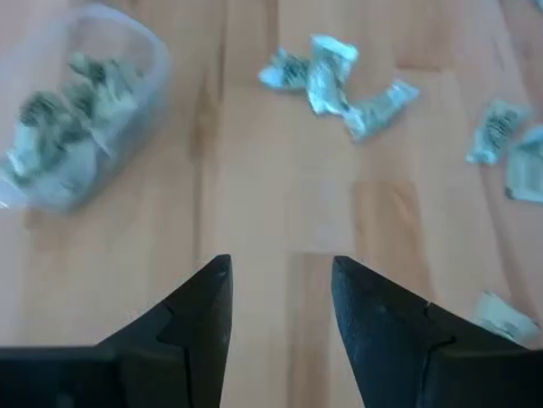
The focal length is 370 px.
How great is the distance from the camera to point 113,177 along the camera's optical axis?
0.814 ft

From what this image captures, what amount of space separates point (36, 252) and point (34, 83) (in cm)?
14.2

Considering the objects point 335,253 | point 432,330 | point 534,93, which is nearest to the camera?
point 432,330

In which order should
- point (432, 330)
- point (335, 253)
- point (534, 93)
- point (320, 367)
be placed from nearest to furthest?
point (432, 330), point (320, 367), point (335, 253), point (534, 93)

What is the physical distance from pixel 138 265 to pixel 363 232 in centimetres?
14.3

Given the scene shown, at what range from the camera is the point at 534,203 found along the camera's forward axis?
24.0 centimetres

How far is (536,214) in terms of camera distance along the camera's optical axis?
0.237 m

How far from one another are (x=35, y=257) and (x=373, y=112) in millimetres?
246

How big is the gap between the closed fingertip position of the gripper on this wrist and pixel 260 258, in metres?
0.119

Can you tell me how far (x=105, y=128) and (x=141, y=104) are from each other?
0.029m

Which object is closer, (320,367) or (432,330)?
(432,330)

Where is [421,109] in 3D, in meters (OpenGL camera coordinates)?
(0.106, 0.067, -0.267)

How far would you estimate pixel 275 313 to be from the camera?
0.215 meters

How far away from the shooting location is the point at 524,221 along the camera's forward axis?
236mm

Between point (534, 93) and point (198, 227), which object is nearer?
point (198, 227)

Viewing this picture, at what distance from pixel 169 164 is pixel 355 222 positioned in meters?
0.132

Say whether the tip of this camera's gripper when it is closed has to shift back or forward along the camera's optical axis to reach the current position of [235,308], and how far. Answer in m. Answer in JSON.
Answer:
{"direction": "forward", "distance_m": 0.107}

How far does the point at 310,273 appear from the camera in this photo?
0.735ft

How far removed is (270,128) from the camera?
0.262m

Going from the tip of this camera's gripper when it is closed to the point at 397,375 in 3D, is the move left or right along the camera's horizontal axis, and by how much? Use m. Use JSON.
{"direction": "right", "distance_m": 0.020}

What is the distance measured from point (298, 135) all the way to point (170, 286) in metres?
0.133

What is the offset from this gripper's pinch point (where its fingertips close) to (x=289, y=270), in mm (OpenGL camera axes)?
(7, -20, -115)

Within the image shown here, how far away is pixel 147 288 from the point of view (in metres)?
0.220

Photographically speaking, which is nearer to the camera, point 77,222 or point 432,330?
point 432,330

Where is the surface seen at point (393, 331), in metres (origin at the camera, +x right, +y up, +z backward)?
(0.023, -0.024, -0.071)

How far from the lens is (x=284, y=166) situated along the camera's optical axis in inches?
9.89

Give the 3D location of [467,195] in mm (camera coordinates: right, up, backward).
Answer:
(126, 5, -243)
